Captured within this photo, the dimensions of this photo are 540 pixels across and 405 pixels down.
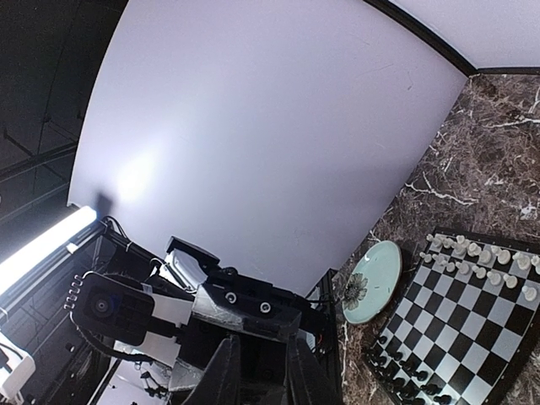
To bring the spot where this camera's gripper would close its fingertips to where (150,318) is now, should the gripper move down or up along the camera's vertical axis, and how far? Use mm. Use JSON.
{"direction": "down", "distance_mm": 22}

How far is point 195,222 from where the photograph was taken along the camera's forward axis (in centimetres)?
87.6

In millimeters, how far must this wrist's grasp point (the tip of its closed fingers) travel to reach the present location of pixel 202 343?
78

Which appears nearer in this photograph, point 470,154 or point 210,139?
point 470,154

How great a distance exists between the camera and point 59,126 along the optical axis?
2.912 m

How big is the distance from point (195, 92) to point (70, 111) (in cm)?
327.4

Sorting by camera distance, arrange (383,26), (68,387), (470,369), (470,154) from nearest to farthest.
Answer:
1. (470,369)
2. (470,154)
3. (383,26)
4. (68,387)

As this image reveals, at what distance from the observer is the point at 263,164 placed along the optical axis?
78.2 centimetres

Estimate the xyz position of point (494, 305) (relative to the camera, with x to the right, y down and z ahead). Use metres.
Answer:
(0.291, 0.128, 0.266)

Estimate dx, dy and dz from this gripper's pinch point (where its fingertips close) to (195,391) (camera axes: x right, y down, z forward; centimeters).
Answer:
(-1.7, -0.4, -3.2)

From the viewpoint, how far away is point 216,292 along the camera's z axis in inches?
6.15

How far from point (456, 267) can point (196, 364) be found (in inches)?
15.85

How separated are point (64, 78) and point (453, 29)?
11.775 feet

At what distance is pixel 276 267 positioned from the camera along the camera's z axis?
2.966 feet

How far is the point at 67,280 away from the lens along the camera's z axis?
4.350 m

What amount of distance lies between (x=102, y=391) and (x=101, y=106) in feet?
10.990

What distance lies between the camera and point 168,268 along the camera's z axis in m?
0.507

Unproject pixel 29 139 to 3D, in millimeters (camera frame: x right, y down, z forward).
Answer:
(-2709, -741, 2568)

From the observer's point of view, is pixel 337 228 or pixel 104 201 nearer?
pixel 337 228

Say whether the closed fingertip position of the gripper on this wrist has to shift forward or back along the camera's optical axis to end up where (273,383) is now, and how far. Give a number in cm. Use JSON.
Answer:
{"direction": "forward", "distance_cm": 5.9}

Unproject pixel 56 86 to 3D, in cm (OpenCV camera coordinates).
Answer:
(-235.1, -133.6, 255.4)

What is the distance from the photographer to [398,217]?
64.6 centimetres

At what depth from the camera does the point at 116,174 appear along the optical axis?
2.786 ft

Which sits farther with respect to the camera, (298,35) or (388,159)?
(388,159)

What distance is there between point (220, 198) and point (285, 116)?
0.979 ft

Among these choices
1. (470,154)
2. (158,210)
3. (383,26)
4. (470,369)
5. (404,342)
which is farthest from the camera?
(158,210)

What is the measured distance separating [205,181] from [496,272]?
0.728 metres
